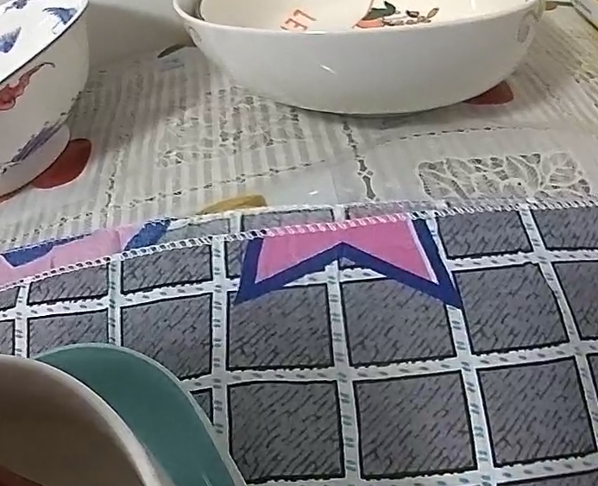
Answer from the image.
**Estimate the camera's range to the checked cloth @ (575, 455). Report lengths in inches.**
about 5.6 inches

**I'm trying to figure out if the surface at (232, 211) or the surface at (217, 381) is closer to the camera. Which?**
the surface at (217, 381)

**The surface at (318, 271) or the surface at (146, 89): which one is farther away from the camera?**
the surface at (146, 89)

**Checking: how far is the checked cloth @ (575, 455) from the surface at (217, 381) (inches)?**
about 4.8 inches

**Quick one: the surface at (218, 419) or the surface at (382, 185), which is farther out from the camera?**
the surface at (382, 185)

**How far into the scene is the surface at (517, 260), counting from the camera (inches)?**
about 7.6 inches

